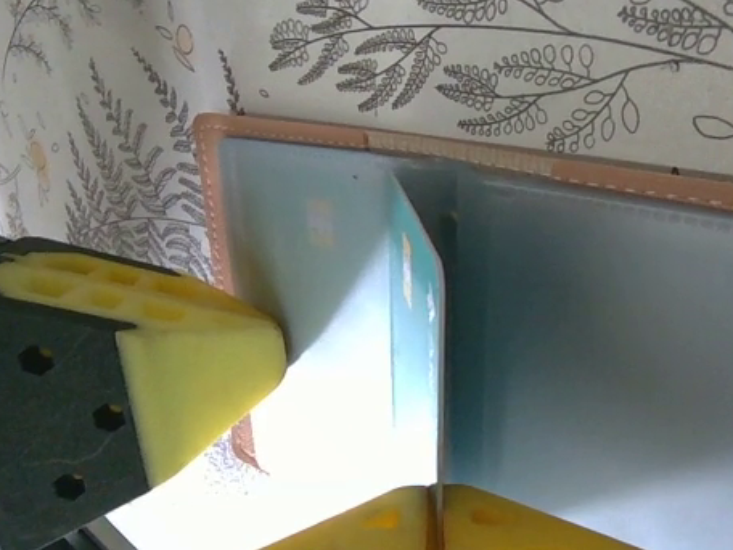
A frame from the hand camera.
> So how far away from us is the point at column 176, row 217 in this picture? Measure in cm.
19.8cm
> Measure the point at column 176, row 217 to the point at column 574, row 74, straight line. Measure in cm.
13.7cm
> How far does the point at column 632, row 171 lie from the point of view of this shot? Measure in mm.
94mm
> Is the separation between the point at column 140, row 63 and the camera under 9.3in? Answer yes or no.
yes
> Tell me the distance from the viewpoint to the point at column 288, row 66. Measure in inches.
5.6in
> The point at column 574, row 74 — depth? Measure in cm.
9.6cm
